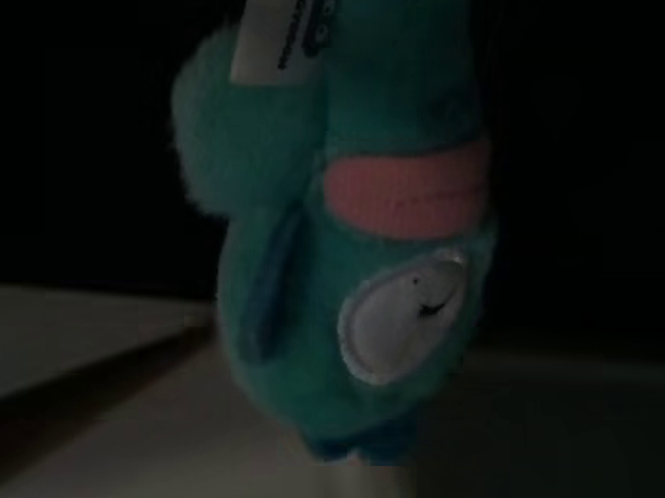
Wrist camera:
sensor-to-surface at (279, 48) distance - 6.8cm
the surface at (331, 41) z distance from camera - 7.1cm
camera range to the surface at (278, 77) - 7.1cm
